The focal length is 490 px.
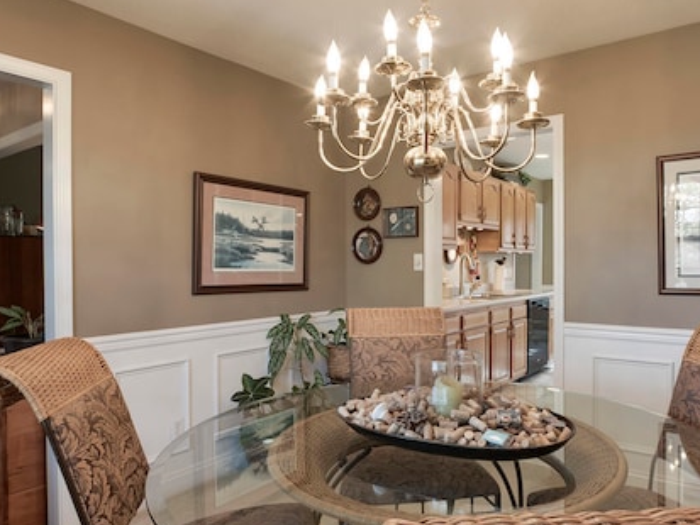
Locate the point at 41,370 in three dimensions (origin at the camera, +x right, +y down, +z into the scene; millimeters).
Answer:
(-709, 250, 1238)

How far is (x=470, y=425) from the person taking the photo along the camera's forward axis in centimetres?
131

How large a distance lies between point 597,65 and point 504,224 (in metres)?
2.85

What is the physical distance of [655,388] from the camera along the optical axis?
101 inches

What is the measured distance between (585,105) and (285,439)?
98.0 inches

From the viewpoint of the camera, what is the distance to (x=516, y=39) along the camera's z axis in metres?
2.67

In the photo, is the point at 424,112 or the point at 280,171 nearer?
the point at 424,112

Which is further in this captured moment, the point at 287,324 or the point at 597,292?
the point at 287,324

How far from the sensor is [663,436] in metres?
1.47

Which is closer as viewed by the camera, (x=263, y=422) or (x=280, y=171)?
(x=263, y=422)

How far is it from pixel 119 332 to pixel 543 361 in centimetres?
457

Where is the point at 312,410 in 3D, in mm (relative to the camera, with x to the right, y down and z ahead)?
(-132, 562, 1903)

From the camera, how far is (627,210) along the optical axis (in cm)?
265

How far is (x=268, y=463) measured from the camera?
4.65 feet

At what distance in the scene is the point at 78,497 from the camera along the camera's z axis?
1153 millimetres

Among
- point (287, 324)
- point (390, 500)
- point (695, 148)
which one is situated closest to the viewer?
point (390, 500)

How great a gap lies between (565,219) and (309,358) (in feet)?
6.06

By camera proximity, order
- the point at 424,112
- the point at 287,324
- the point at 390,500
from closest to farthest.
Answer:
the point at 390,500 < the point at 424,112 < the point at 287,324

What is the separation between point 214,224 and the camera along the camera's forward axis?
10.1 ft

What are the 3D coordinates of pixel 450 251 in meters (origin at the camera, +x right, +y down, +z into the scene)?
(1.01, -0.11, 4.81)

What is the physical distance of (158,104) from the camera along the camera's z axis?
2.84m

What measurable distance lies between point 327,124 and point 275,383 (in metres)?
2.25

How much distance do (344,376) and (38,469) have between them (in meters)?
1.63
